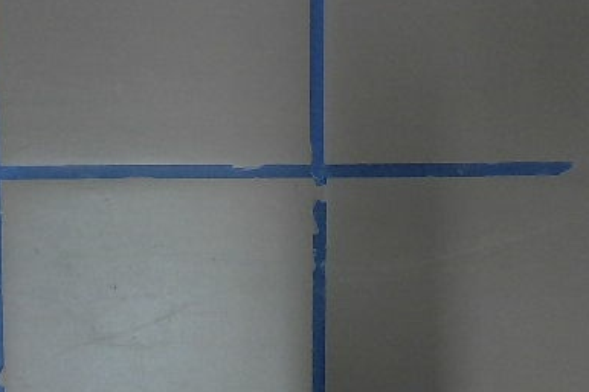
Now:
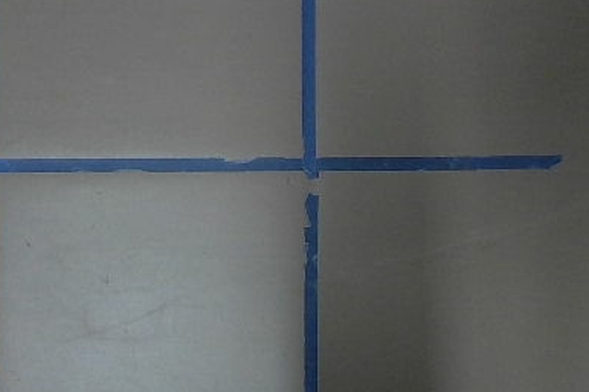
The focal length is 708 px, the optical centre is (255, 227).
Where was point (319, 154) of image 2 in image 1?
[327, 161]
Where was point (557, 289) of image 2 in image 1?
[567, 296]
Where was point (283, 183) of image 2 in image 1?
[291, 190]
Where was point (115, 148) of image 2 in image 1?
[123, 155]
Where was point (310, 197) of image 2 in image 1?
[318, 204]
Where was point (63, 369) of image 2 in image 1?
[71, 376]
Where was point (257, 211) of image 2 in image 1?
[265, 218]
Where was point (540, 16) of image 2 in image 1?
[550, 21]
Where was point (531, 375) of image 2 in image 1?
[540, 383]
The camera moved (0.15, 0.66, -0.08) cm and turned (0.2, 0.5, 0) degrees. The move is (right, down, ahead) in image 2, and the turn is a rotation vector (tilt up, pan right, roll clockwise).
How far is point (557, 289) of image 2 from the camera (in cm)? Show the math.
In image 1: (567, 296)
Lens distortion: small
Corrected for the turn = (567, 296) rotated by (-0.2, -0.5, 0) degrees = (560, 298)
Disparity in y = 298 - 289 = 9 px, too small to triangulate
Depth ≈ 53.0 cm
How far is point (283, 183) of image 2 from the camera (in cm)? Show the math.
In image 1: (291, 190)
Lens distortion: small
Corrected for the turn = (291, 190) rotated by (-0.2, -0.5, 0) degrees = (285, 192)
Disparity in y = 192 - 183 = 9 px, too small to triangulate
Depth ≈ 52.1 cm
